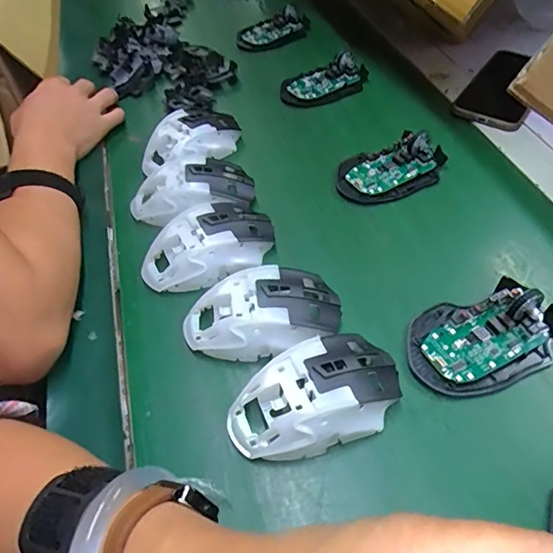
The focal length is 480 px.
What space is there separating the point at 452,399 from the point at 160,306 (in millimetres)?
228

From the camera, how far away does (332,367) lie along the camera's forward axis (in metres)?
0.300

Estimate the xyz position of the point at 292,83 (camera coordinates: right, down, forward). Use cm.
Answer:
(1.9, -22.9, 56.4)

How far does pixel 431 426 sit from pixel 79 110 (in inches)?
17.54

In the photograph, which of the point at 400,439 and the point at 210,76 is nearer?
the point at 400,439

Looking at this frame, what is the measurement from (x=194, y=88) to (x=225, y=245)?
290mm

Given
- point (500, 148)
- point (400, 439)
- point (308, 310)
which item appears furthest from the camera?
point (500, 148)

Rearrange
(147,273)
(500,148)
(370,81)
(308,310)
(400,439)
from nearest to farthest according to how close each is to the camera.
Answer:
(400,439), (308,310), (147,273), (500,148), (370,81)

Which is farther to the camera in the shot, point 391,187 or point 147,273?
point 391,187

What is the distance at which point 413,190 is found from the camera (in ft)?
1.492

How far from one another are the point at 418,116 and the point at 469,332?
29.6 cm

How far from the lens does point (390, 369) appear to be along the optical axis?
1.046 ft

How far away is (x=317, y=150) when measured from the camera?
51.4 centimetres

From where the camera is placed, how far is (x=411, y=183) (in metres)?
0.457

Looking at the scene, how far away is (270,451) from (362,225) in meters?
0.226

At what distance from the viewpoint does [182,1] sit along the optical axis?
0.721m

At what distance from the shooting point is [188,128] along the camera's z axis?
47.7 centimetres

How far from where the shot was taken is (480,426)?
1.011 ft

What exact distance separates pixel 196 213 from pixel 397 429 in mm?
227

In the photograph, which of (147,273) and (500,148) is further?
(500,148)

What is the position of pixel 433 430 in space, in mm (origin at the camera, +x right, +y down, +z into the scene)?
(102, 100, 308)

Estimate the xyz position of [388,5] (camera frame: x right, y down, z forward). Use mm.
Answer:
(155, -375, 658)

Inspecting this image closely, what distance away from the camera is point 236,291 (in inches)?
13.79
